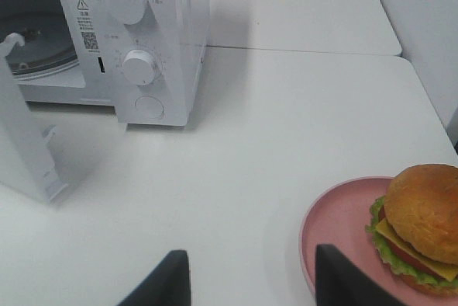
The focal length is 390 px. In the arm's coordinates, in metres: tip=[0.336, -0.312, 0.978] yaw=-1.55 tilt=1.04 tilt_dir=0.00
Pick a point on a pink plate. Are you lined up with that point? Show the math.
Pink plate: at (336, 220)
Spot straight below the gripper: below the picture
Gap right in the picture ≈ 0.114 m
Gap up in the picture ≈ 0.172 m
Picture right, in the arm's axes = (cos(yaw), sin(yaw)) = (cos(-1.55), sin(-1.55)) = (0.021, -1.000)
Picture up, in the arm's axes = (-sin(yaw), cos(yaw)) = (1.000, 0.021)
Move = gap right × picture right + gap up × picture up = 0.114 × (0.021, -1.000) + 0.172 × (1.000, 0.021) = (0.174, -0.110) m
Target = tip + move = (0.336, -0.312) + (0.174, -0.110) = (0.510, -0.422) m
Length of the move = √(0.174² + (-0.110)²) = 0.206 m
Lined up (within 0.02 m)? 0.206 ≥ 0.02, so no
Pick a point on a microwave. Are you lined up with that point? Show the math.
Microwave: at (125, 54)
Spot straight below the gripper: below the picture
Gap right in the picture ≈ -0.126 m
Gap up in the picture ≈ 0.331 m
Picture right, in the arm's axes = (cos(yaw), sin(yaw)) = (cos(-1.55), sin(-1.55)) = (0.021, -1.000)
Picture up, in the arm's axes = (-sin(yaw), cos(yaw)) = (1.000, 0.021)
Move = gap right × picture right + gap up × picture up = -0.126 × (0.021, -1.000) + 0.331 × (1.000, 0.021) = (0.328, 0.133) m
Target = tip + move = (0.336, -0.312) + (0.328, 0.133) = (0.664, -0.179) m
Length of the move = √(0.328² + 0.133²) = 0.354 m
Lined up (within 0.02 m)? 0.354 ≥ 0.02, so no
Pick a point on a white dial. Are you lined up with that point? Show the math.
White dial: at (140, 66)
Spot straight below the gripper: below the picture
Gap right in the picture ≈ -0.107 m
Gap up in the picture ≈ 0.314 m
Picture right, in the arm's axes = (cos(yaw), sin(yaw)) = (cos(-1.55), sin(-1.55)) = (0.021, -1.000)
Picture up, in the arm's axes = (-sin(yaw), cos(yaw)) = (1.000, 0.021)
Move = gap right × picture right + gap up × picture up = -0.107 × (0.021, -1.000) + 0.314 × (1.000, 0.021) = (0.312, 0.114) m
Target = tip + move = (0.336, -0.312) + (0.312, 0.114) = (0.648, -0.198) m
Length of the move = √(0.312² + 0.114²) = 0.332 m
Lined up (within 0.02 m)? 0.332 ≥ 0.02, so no
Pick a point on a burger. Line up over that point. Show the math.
Burger: at (432, 227)
Spot straight below the gripper: below the picture
Gap right in the picture ≈ 0.173 m
Gap up in the picture ≈ 0.121 m
Picture right, in the arm's axes = (cos(yaw), sin(yaw)) = (cos(-1.55), sin(-1.55)) = (0.021, -1.000)
Picture up, in the arm's axes = (-sin(yaw), cos(yaw)) = (1.000, 0.021)
Move = gap right × picture right + gap up × picture up = 0.173 × (0.021, -1.000) + 0.121 × (1.000, 0.021) = (0.125, -0.170) m
Target = tip + move = (0.336, -0.312) + (0.125, -0.170) = (0.461, -0.482) m
Length of the move = √(0.125² + (-0.170)²) = 0.211 m
Lined up before the move (within 0.02 m)? 0.211 ≥ 0.02, so no
